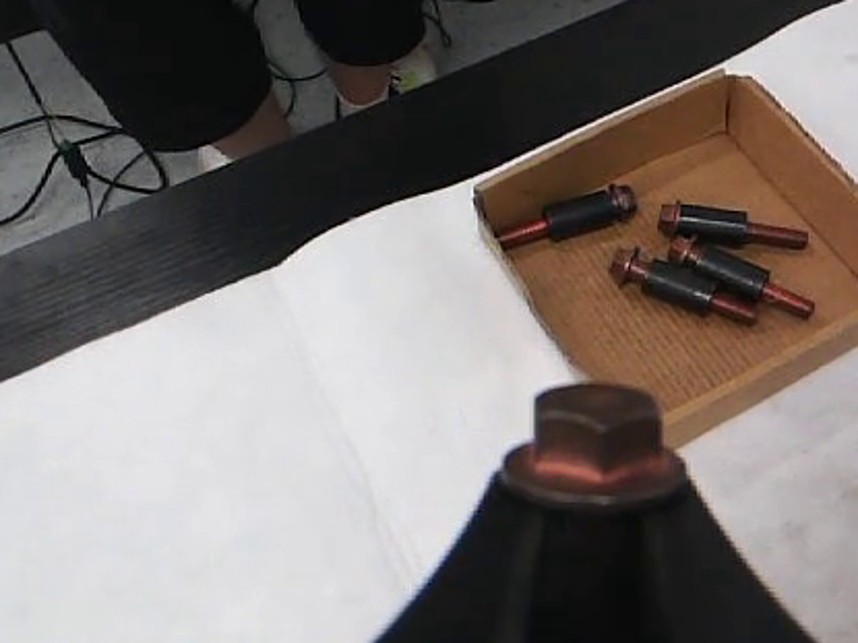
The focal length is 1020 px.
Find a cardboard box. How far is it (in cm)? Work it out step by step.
Position in the image: (850, 213)
Opposite edges: (547, 332), (838, 165)
Apparent span = sqrt((838 - 547)^2 + (332 - 165)^2) = 336 px
Real span ≈ 16.2 cm
Distance from the camera = focal length * real span / apparent span = 1020 * 16.2 / 336 = 49.2 cm
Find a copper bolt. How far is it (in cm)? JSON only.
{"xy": [594, 437], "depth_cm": 10.4}
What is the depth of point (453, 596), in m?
0.086
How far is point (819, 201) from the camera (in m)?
0.507
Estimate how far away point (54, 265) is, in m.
0.515
